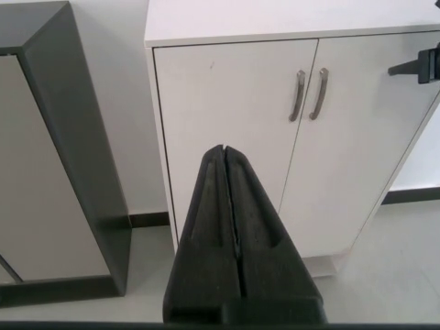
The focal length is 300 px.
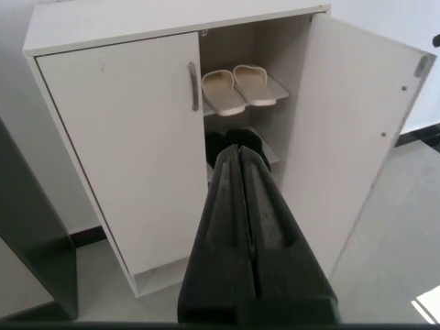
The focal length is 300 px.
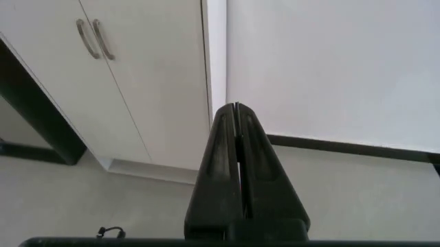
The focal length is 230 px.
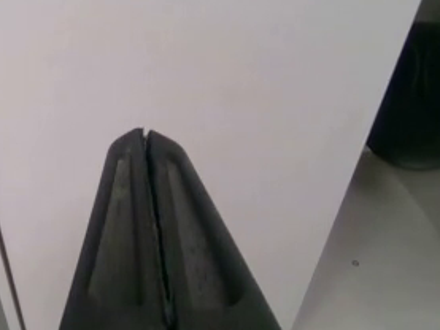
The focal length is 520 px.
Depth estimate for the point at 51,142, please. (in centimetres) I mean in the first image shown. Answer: 54.3
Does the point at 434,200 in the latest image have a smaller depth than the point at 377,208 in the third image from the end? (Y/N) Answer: Y.
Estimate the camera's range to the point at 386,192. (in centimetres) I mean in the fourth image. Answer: 76.5
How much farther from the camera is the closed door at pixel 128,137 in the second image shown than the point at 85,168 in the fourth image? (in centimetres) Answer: 25.8
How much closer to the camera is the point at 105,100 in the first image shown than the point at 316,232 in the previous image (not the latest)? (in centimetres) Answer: 13.1
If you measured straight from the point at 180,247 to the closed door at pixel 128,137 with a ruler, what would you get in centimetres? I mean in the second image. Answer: 42.7
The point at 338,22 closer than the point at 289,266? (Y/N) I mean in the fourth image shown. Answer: Y.
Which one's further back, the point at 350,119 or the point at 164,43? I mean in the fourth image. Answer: point at 350,119
